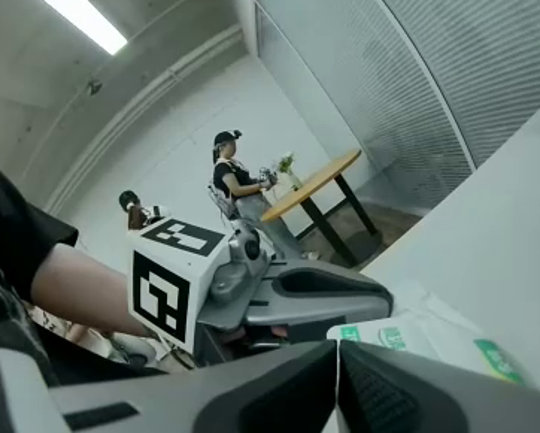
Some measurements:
How much larger is the depth of the surface at (475, 106) than that of the surface at (245, 341)?
1) 29.2cm 2) 43.6cm 3) 65.2cm

2

Between the surface at (506, 296) and the surface at (482, 248), which is further from where the shot was taken?
1) the surface at (506, 296) 2) the surface at (482, 248)

2

If I drew a straight line from the pack at (446, 335) to the surface at (500, 262), how long would it be?
1) 2.2cm 2) 3.8cm 3) 11.2cm 4) 6.5cm

3

Please report the distance between the lens and the pack at (446, 335).
1) 0.9cm 2) 8.7cm 3) 2.0cm 4) 4.1cm

2

